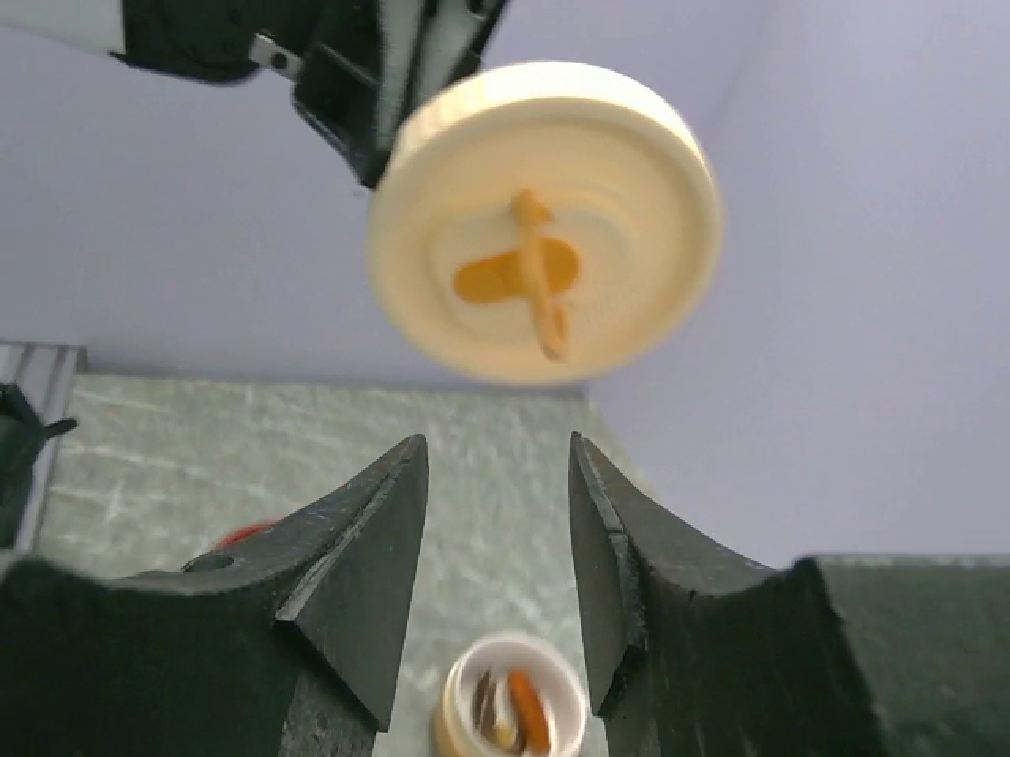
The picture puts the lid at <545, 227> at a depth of 0.194 m.
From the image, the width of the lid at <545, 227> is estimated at 0.109 m.
